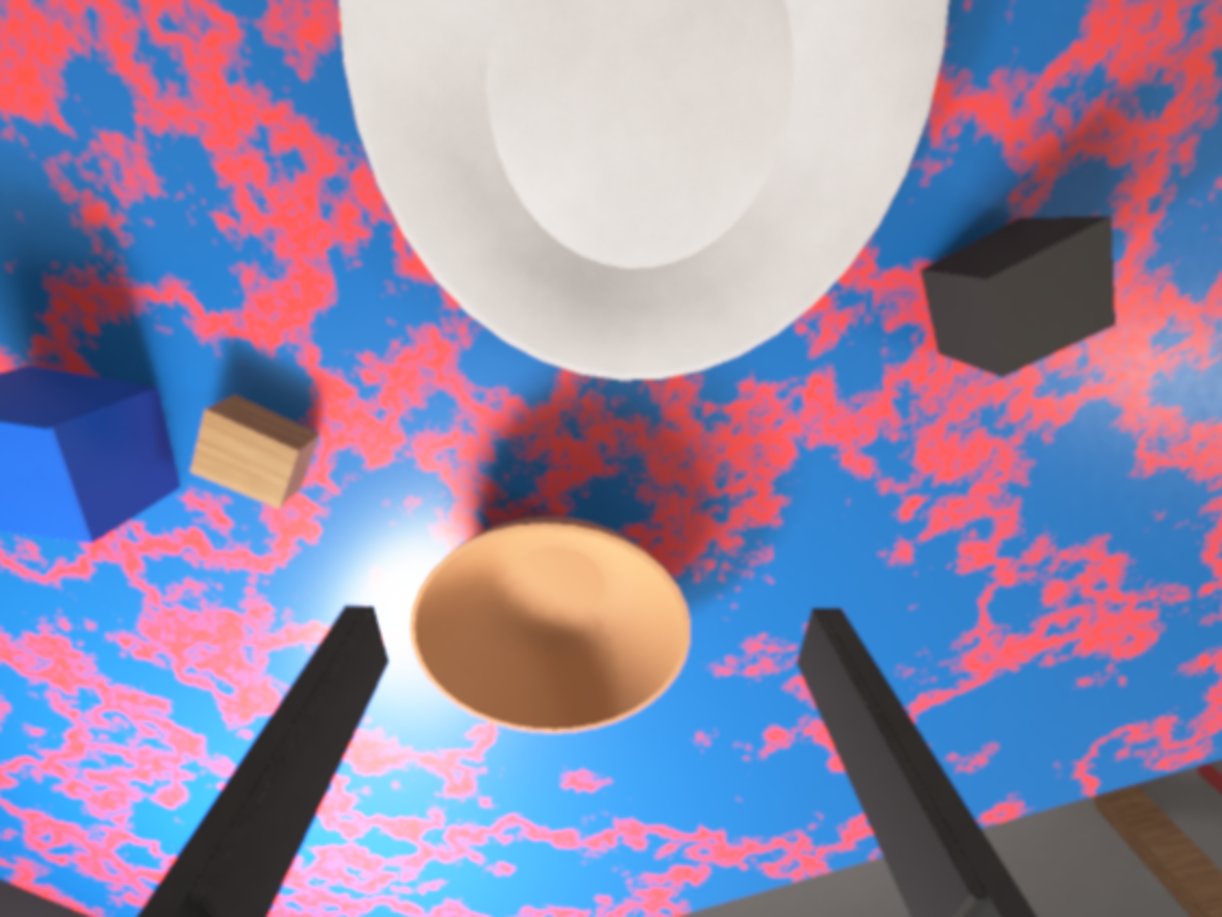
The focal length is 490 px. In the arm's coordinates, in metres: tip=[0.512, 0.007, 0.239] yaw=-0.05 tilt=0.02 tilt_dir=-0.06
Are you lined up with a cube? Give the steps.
Cube: pixel (1024, 293)
Going straight down, the gripper lands at: (590, 376)
Error right in the picture ≈ 0.152 m
Error up in the picture ≈ 0.041 m
Picture right, in the arm's axes = (cos(yaw), sin(yaw)) = (cos(-0.05), sin(-0.05)) = (0.999, -0.050)
Picture up, in the arm's axes = (-sin(yaw), cos(yaw)) = (0.050, 0.999)
Move = error right × picture right + error up × picture up = 0.152 × (0.999, -0.050) + 0.041 × (0.050, 0.999) = (0.154, 0.033) m
New position = tip + move = (0.512, 0.007) + (0.154, 0.033) = (0.666, 0.040) m
Distance to move = √(0.154² + 0.033²) = 0.157 m
Lined up (within 0.02 m)? 0.157 ≥ 0.02, so no
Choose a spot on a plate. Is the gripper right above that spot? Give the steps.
Plate: pixel (641, 148)
Going straight down, the gripper lands at: (590, 376)
Error right in the picture ≈ 0.019 m
Error up in the picture ≈ 0.085 m
Picture right, in the arm's axes = (cos(yaw), sin(yaw)) = (cos(-0.05), sin(-0.05)) = (0.999, -0.050)
Picture up, in the arm's axes = (-sin(yaw), cos(yaw)) = (0.050, 0.999)
Move = error right × picture right + error up × picture up = 0.019 × (0.999, -0.050) + 0.085 × (0.050, 0.999) = (0.023, 0.084) m
New position = tip + move = (0.512, 0.007) + (0.023, 0.084) = (0.535, 0.091) m
Distance to move = √(0.023² + 0.084²) = 0.087 m
Lined up (within 0.02 m)? 0.087 ≥ 0.02, so no
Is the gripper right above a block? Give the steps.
Block: pixel (254, 450)
Going straight down, the gripper lands at: (590, 376)
Error right in the picture ≈ -0.146 m
Error up in the picture ≈ -0.028 m
Picture right, in the arm's axes = (cos(yaw), sin(yaw)) = (cos(-0.05), sin(-0.05)) = (0.999, -0.050)
Picture up, in the arm's axes = (-sin(yaw), cos(yaw)) = (0.050, 0.999)
Move = error right × picture right + error up × picture up = -0.146 × (0.999, -0.050) + (-0.028) × (0.050, 0.999) = (-0.147, -0.021) m
New position = tip + move = (0.512, 0.007) + (-0.147, -0.021) = (0.365, -0.014) m
Distance to move = √((-0.147)² + (-0.021)²) = 0.148 m
Lined up (within 0.02 m)? 0.148 ≥ 0.02, so no
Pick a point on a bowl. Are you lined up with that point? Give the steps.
Bowl: pixel (550, 626)
Going straight down, the gripper lands at: (590, 376)
Error right in the picture ≈ -0.023 m
Error up in the picture ≈ -0.146 m
Picture right, in the arm's axes = (cos(yaw), sin(yaw)) = (cos(-0.05), sin(-0.05)) = (0.999, -0.050)
Picture up, in the arm's axes = (-sin(yaw), cos(yaw)) = (0.050, 0.999)
Move = error right × picture right + error up × picture up = -0.023 × (0.999, -0.050) + (-0.146) × (0.050, 0.999) = (-0.030, -0.145) m
New position = tip + move = (0.512, 0.007) + (-0.030, -0.145) = (0.482, -0.138) m
Distance to move = √((-0.030)² + (-0.145)²) = 0.148 m
Lined up (within 0.02 m)? 0.148 ≥ 0.02, so no
